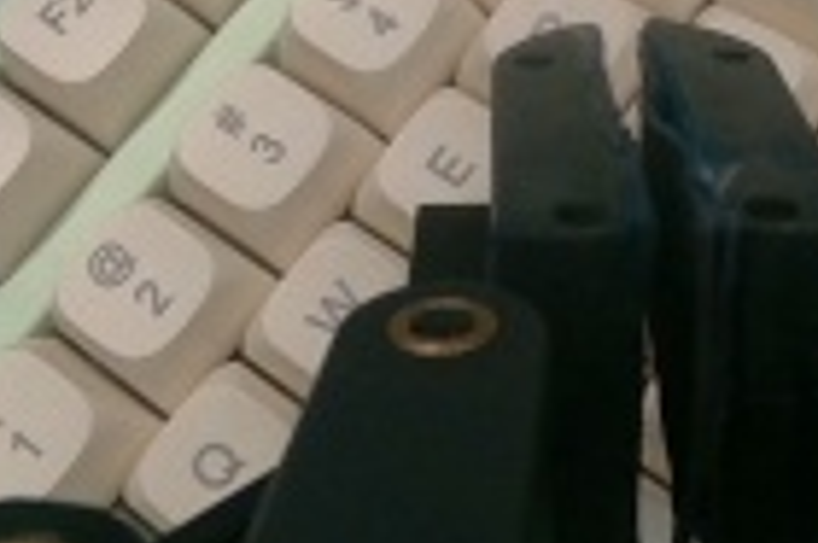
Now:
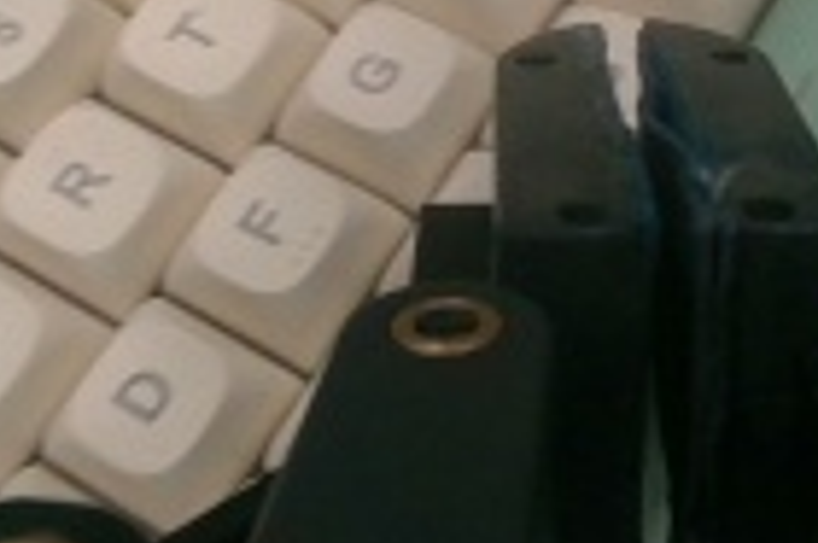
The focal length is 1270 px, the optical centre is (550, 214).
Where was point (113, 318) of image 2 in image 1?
hidden
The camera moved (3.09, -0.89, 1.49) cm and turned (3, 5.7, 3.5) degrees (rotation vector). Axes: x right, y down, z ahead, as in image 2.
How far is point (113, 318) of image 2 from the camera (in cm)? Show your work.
Match in image 1: hidden, so can't triangulate
Estimated depth ~ 12.0 cm
